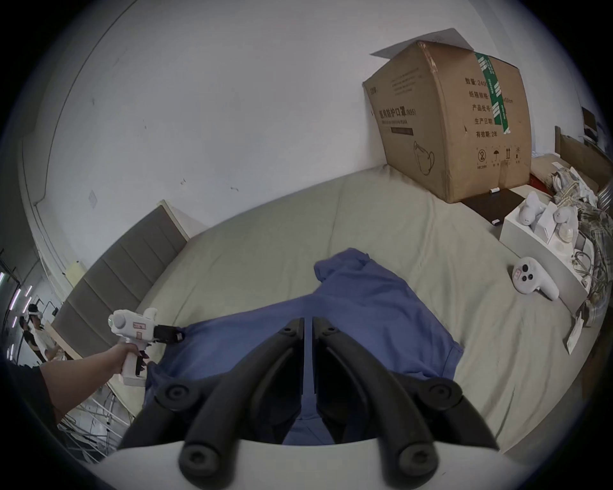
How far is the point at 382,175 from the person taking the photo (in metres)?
0.790

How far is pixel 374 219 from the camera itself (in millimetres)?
513

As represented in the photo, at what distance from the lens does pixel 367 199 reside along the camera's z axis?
63.7 cm

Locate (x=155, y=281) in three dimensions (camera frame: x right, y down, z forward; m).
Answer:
(-0.925, 0.223, 0.847)

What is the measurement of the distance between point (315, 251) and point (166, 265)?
42.23 inches

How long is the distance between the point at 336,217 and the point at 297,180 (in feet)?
1.742

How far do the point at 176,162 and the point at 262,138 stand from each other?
62.9 cm

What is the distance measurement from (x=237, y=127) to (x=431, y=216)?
3.366ft

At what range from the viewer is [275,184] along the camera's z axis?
1.037 meters

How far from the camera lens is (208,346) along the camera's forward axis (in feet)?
1.112

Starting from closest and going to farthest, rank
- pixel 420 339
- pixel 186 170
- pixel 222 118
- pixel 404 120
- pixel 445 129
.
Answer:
1. pixel 420 339
2. pixel 445 129
3. pixel 404 120
4. pixel 222 118
5. pixel 186 170

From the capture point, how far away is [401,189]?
612 mm

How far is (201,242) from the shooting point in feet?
3.259

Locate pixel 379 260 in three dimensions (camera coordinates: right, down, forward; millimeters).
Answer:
(162, 33, 381)

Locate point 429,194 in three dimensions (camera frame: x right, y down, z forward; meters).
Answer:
(0.426, -0.174, 0.517)

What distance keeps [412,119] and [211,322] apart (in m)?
0.883

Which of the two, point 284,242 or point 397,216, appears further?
point 284,242

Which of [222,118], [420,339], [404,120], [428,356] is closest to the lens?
[428,356]

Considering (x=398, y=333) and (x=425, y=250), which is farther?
(x=425, y=250)

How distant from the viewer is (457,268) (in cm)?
27.6

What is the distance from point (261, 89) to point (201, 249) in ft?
3.071

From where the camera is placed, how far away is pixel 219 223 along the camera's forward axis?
1.194 m
